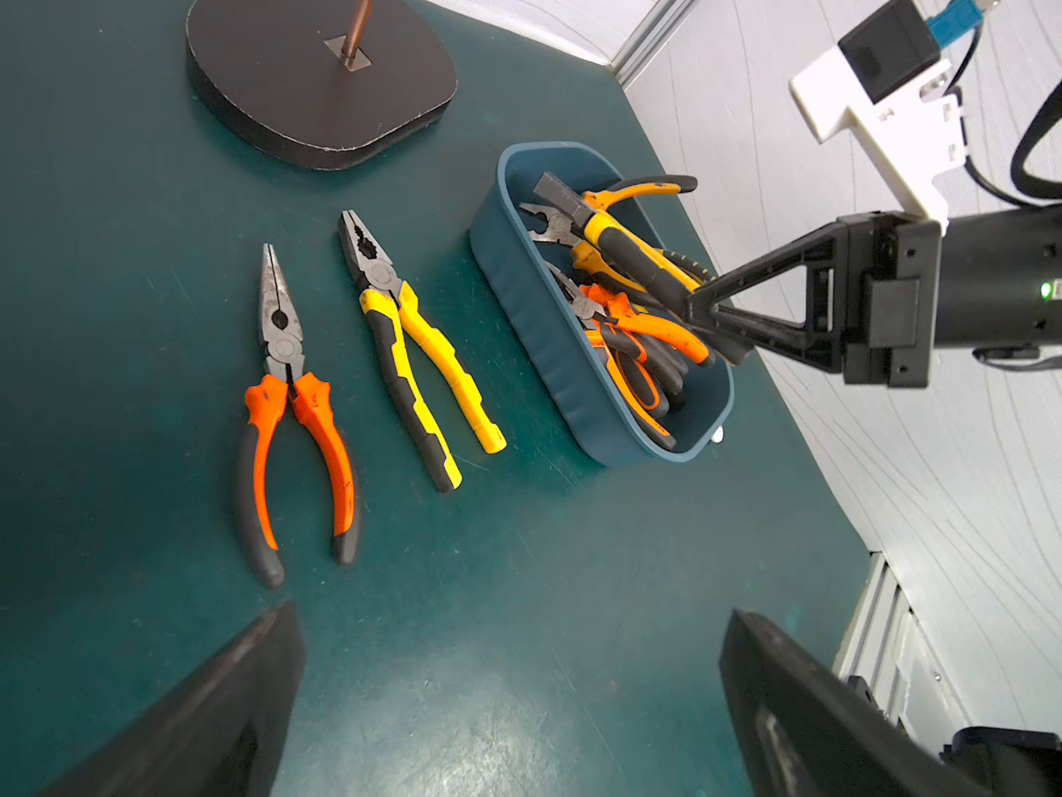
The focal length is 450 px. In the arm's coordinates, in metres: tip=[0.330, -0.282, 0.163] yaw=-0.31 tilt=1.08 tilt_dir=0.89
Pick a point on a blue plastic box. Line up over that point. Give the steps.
Blue plastic box: pixel (611, 438)
Going straight down, the gripper lands at: (327, 641)
Error right in the picture ~ 0.155 m
Error up in the picture ~ 0.115 m
Picture right, in the arm's axes = (cos(yaw), sin(yaw)) = (cos(-0.31), sin(-0.31)) = (0.952, -0.305)
Picture up, in the arm's axes = (-sin(yaw), cos(yaw)) = (0.305, 0.952)
Move = error right * picture right + error up * picture up = 0.155 * (0.952, -0.305) + 0.115 * (0.305, 0.952) = (0.183, 0.062) m
New position = tip + move = (0.330, -0.282) + (0.183, 0.062) = (0.513, -0.220) m
Length of the move = sqrt(0.183**2 + 0.062**2) = 0.193 m
Lined up before the move (within 0.02 m)? 0.193 >= 0.02, so no
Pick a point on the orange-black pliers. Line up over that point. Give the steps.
Orange-black pliers: pixel (289, 380)
Going straight down, the gripper lands at: (327, 641)
Error right in the picture ~ -0.044 m
Error up in the picture ~ 0.110 m
Picture right, in the arm's axes = (cos(yaw), sin(yaw)) = (cos(-0.31), sin(-0.31)) = (0.952, -0.305)
Picture up, in the arm's axes = (-sin(yaw), cos(yaw)) = (0.305, 0.952)
Move = error right * picture right + error up * picture up = -0.044 * (0.952, -0.305) + 0.110 * (0.305, 0.952) = (-0.008, 0.118) m
New position = tip + move = (0.330, -0.282) + (-0.008, 0.118) = (0.322, -0.164) m
Length of the move = sqrt((-0.008)**2 + 0.118**2) = 0.118 m
Lined up before the move (within 0.02 m)? 0.118 >= 0.02, so no
